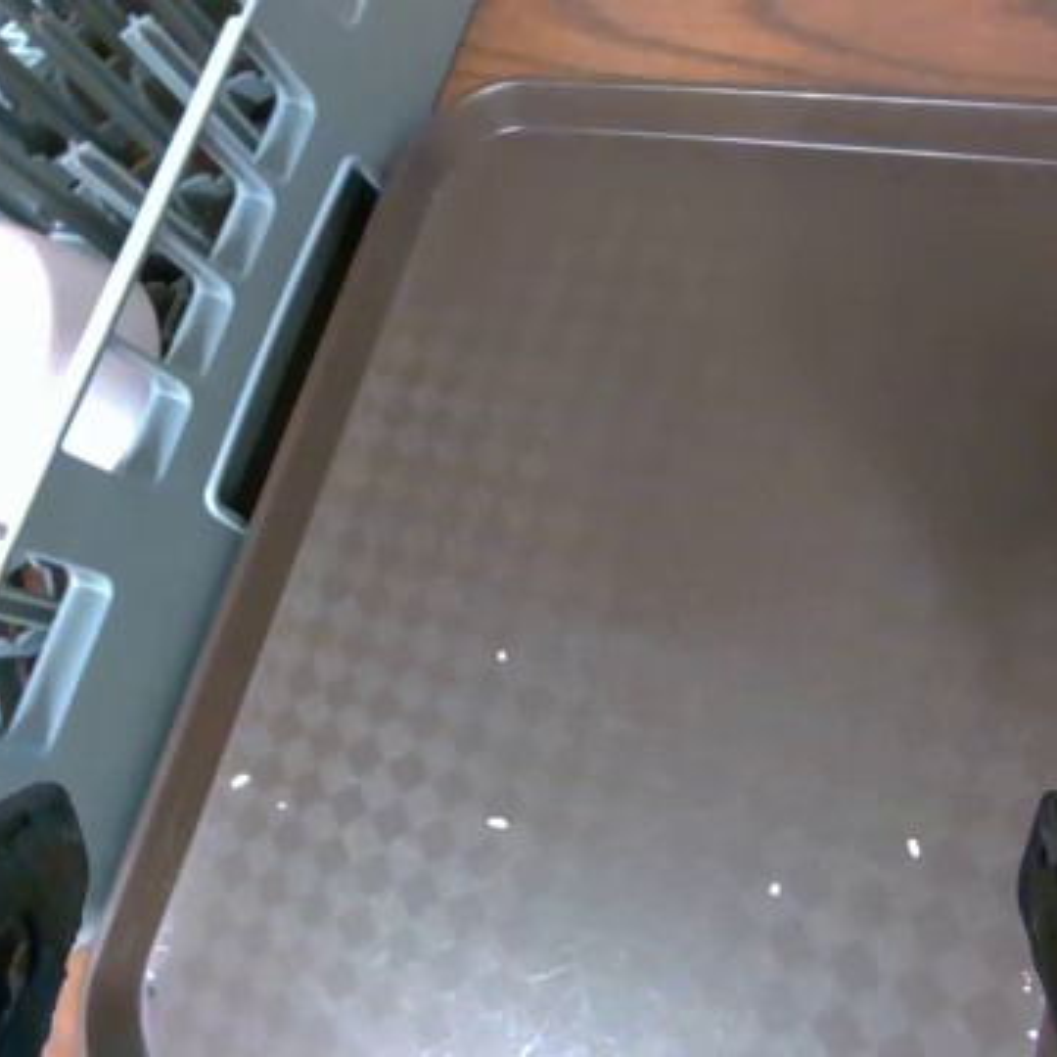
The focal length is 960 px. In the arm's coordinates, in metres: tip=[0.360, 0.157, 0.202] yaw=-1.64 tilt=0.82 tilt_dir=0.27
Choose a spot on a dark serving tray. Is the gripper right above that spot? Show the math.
Dark serving tray: at (714, 588)
Going straight down, the gripper lands at: (776, 860)
Error right in the picture ≈ -0.014 m
Error up in the picture ≈ 0.082 m
Picture right, in the arm's axes = (cos(yaw), sin(yaw)) = (cos(-1.64), sin(-1.64)) = (-0.069, -0.998)
Picture up, in the arm's axes = (-sin(yaw), cos(yaw)) = (0.998, -0.069)
Move = error right × picture right + error up × picture up = -0.014 × (-0.069, -0.998) + 0.082 × (0.998, -0.069) = (0.083, 0.008) m
Goal = tip + move = (0.360, 0.157) + (0.083, 0.008) = (0.443, 0.165) m
Distance to move = √(0.083² + 0.008²) = 0.083 m
Lined up (within 0.02 m)? 0.083 ≥ 0.02, so no
